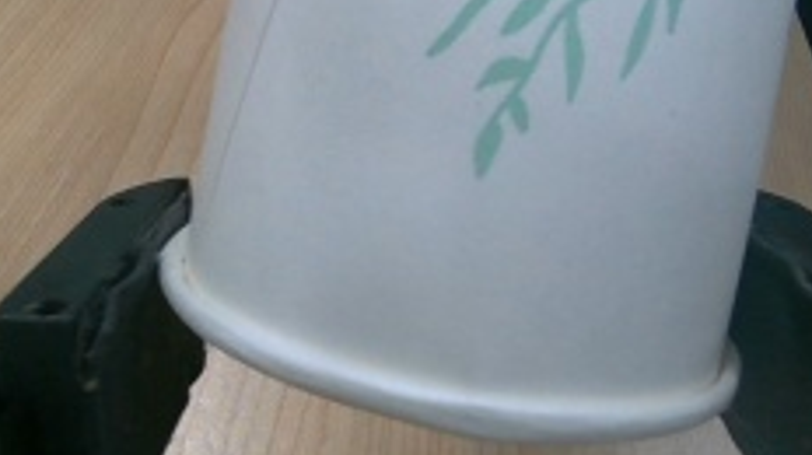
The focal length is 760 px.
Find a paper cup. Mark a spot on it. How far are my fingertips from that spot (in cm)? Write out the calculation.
Where the fingertips would meet: pixel (463, 255), depth ≈ 11.2 cm
Paper cup: pixel (453, 253), depth ≈ 6.2 cm
Ahead = object depth - fingertip depth = 6.2 - 11.2 = -5.0 cm
Right of the fingertips ≈ -0.5 cm
Down from the fingertips ≈ -0.1 cm
Total distance = √(ahead² + right² + down²) = √((-5.0)² + (-0.5)² + (-0.1)²) = 5.0 cm
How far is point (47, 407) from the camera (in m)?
0.07
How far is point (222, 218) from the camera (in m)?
0.07
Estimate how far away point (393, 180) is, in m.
0.06
